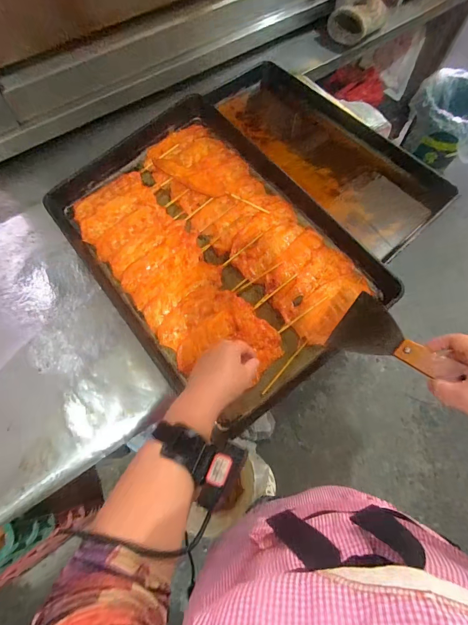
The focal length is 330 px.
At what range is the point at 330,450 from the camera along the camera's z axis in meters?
1.235

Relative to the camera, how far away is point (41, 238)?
70.4 cm

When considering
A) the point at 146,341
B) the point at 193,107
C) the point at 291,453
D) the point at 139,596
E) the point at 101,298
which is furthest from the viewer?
the point at 291,453

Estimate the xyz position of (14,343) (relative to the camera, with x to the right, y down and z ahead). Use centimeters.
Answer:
(-40.8, 5.8, 61.7)

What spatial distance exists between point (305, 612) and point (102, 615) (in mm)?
148

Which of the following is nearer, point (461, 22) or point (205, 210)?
point (205, 210)

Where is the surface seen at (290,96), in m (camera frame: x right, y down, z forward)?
(0.145, -0.550, 0.847)

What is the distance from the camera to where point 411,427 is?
50.30 inches

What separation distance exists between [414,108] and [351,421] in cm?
140.4

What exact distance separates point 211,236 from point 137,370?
29.4 centimetres

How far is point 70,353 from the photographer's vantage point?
23.70 inches

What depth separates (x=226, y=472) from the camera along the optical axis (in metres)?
0.349

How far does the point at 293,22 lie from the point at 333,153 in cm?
56.5

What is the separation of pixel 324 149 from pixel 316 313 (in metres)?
0.462

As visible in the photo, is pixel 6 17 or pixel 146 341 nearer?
pixel 146 341

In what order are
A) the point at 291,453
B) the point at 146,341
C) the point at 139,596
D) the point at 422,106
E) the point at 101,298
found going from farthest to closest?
the point at 422,106, the point at 291,453, the point at 101,298, the point at 146,341, the point at 139,596

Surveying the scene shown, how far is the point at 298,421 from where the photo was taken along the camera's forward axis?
1.265m

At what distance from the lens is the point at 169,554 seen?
30.6cm

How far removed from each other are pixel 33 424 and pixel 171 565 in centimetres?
37.5

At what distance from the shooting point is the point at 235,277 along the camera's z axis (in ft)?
2.075

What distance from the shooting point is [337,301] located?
58.8cm

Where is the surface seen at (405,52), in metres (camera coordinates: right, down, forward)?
(0.790, -1.193, 1.529)

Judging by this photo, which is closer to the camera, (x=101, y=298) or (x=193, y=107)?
(x=101, y=298)
